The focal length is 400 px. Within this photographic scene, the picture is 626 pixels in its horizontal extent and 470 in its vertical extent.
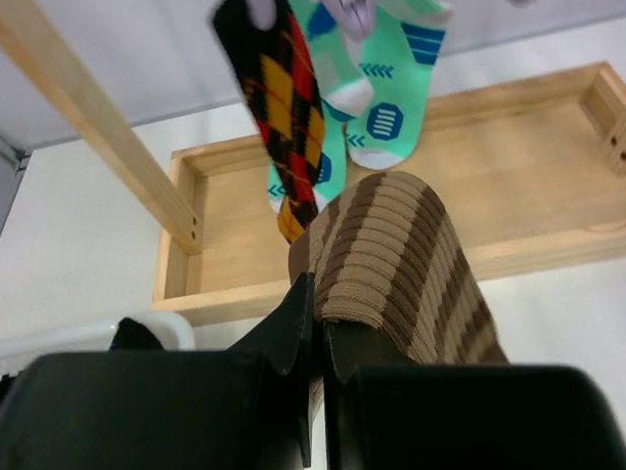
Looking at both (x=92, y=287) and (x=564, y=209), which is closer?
(x=564, y=209)

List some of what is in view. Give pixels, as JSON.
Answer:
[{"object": "brown-and-tan striped sock", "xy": [401, 252]}, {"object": "red-dark patterned sock", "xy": [283, 119]}]

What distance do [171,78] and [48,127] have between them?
0.249m

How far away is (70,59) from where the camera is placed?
1.006 ft

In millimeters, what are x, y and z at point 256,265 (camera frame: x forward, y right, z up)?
(483, -68, -37)

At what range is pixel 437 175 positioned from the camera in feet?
1.641

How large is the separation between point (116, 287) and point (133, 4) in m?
0.383

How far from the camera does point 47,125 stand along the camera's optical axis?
688 millimetres

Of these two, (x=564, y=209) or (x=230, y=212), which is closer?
(x=564, y=209)

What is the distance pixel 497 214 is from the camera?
1.498 ft

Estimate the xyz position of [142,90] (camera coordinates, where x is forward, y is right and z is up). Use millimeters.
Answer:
(651, -280, 237)

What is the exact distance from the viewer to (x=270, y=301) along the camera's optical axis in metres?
0.418

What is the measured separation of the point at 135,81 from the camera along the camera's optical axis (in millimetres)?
636

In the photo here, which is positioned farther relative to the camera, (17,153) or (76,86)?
(17,153)

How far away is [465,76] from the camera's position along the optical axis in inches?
23.32

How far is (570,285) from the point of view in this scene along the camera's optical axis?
1.326ft

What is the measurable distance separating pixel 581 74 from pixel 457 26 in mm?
211

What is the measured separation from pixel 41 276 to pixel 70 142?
267 mm
